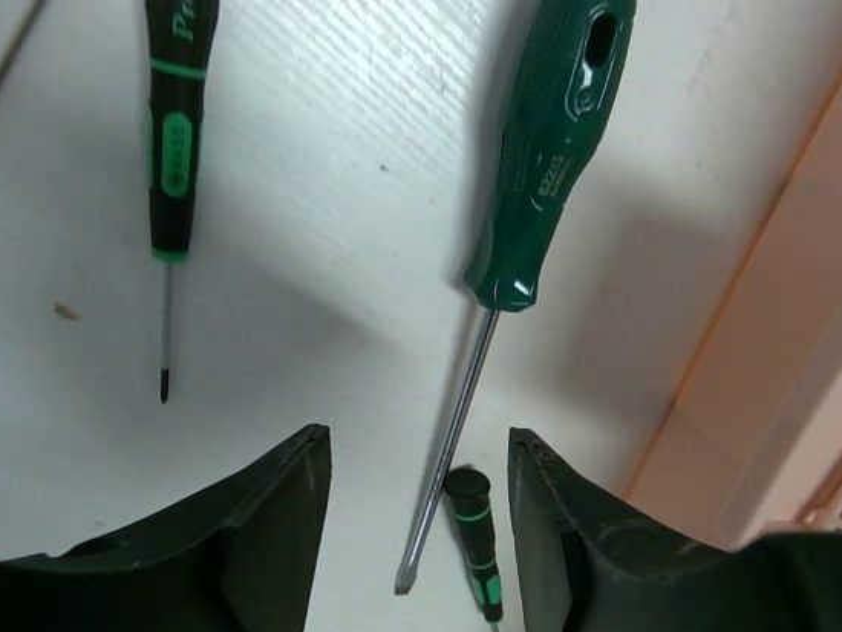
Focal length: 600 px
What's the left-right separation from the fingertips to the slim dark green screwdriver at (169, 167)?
From here, 6.4 centimetres to the left.

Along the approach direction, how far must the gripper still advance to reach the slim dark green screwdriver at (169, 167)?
Looks like 5.5 centimetres.

